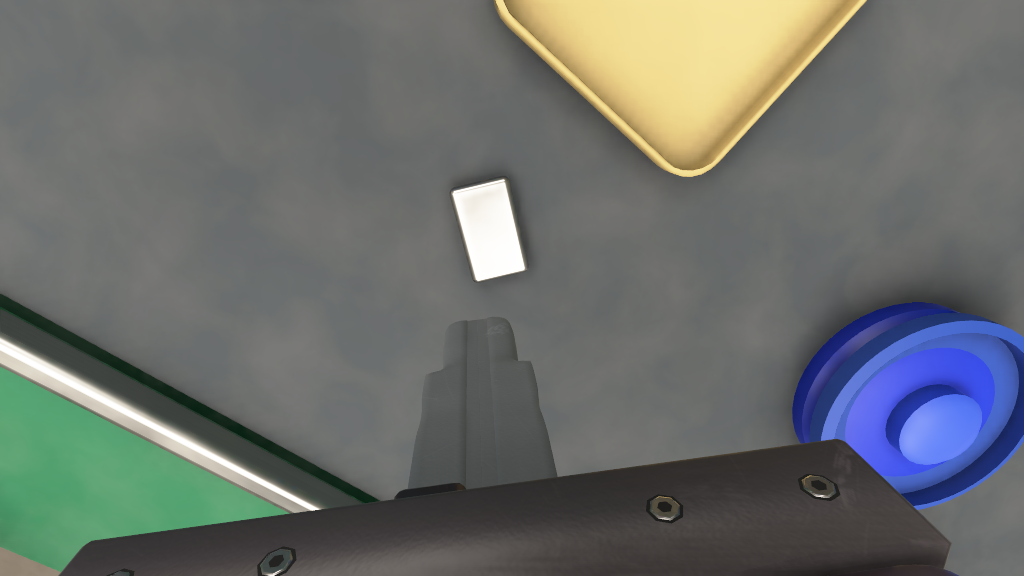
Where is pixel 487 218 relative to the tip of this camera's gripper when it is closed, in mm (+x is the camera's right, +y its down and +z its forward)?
(-2, -53, 88)

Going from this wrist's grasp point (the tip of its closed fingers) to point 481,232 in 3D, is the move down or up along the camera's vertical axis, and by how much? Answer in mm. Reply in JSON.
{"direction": "up", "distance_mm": 46}

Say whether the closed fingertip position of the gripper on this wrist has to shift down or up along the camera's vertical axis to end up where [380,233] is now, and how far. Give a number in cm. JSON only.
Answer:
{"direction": "up", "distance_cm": 4.6}

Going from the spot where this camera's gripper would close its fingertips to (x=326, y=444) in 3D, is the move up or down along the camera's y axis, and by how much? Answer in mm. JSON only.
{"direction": "down", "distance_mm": 73}

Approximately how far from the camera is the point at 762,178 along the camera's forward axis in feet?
0.857

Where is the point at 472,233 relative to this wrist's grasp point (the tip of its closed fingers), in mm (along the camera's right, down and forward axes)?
(-10, -45, 90)

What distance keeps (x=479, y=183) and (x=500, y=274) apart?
47 mm

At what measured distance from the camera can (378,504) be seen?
0.073 meters

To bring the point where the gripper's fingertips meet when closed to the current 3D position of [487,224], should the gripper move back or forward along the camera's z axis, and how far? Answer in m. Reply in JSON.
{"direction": "forward", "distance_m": 0.089}

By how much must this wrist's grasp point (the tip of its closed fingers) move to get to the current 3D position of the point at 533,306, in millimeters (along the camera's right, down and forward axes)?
(21, -9, 115)

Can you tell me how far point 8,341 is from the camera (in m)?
0.245

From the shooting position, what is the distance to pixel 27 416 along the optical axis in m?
0.288

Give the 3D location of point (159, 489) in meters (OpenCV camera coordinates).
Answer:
(-0.214, 0.122, 0.311)

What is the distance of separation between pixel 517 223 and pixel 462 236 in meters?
0.028

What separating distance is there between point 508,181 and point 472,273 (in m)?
0.050

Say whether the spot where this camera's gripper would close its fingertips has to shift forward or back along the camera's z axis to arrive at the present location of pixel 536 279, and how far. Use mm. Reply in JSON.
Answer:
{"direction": "forward", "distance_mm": 109}

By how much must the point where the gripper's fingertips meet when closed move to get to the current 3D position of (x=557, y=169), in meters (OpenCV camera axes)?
(0.032, -0.077, 0.090)

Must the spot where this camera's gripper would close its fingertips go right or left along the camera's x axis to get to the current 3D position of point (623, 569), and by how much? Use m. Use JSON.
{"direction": "right", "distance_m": 0.023}

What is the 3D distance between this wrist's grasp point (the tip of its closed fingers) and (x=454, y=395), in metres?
0.044

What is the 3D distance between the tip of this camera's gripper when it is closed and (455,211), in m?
0.104
